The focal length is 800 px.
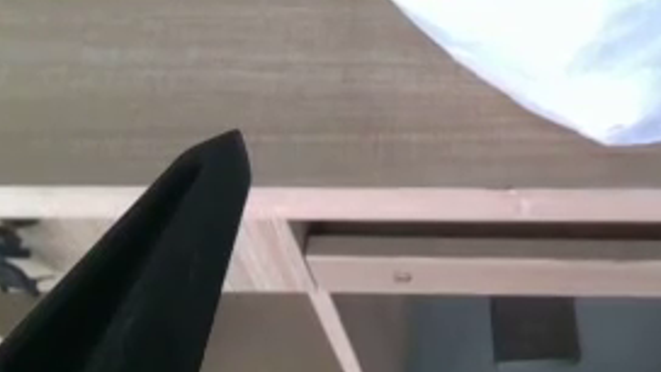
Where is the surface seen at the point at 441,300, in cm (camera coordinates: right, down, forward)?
(15.3, 16.0, 109.7)

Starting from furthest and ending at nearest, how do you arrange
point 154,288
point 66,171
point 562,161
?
1. point 66,171
2. point 562,161
3. point 154,288

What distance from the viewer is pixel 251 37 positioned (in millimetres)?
443

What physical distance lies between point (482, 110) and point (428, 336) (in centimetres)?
72.3

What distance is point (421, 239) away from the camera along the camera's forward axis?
18.70 inches

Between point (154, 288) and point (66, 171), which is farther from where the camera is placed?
point (66, 171)

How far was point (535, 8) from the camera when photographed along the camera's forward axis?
1.008 ft

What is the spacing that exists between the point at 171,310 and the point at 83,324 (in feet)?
0.03

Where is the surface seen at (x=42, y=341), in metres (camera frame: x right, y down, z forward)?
(-0.029, 0.016, 0.090)

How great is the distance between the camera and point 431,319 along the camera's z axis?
1.08m

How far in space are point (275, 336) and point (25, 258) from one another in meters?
0.55

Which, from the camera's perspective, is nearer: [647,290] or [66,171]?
[66,171]

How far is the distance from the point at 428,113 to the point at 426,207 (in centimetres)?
5.0

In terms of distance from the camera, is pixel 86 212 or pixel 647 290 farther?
pixel 647 290

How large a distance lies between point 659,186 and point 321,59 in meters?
0.18

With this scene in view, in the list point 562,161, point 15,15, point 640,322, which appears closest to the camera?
point 562,161

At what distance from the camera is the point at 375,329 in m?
0.77

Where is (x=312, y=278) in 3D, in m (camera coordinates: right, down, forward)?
(-0.010, 0.058, 0.507)

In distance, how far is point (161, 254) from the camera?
0.10 m

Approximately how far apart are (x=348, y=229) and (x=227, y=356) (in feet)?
1.83

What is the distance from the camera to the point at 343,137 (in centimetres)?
39.8

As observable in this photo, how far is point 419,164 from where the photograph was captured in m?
0.38

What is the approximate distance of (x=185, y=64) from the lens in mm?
439
